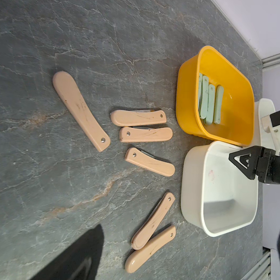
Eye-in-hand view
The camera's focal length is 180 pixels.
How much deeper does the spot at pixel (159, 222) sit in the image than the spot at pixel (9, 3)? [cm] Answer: 8.5
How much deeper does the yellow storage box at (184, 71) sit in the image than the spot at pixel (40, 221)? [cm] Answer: 9.9
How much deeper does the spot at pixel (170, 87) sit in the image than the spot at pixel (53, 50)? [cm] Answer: 10.1
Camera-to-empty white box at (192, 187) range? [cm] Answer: 31.6
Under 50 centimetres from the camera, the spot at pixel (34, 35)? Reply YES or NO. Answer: YES
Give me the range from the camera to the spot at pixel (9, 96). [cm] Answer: 22.1
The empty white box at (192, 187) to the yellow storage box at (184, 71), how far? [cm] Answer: 20.4
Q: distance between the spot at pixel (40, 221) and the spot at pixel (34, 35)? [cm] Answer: 19.3
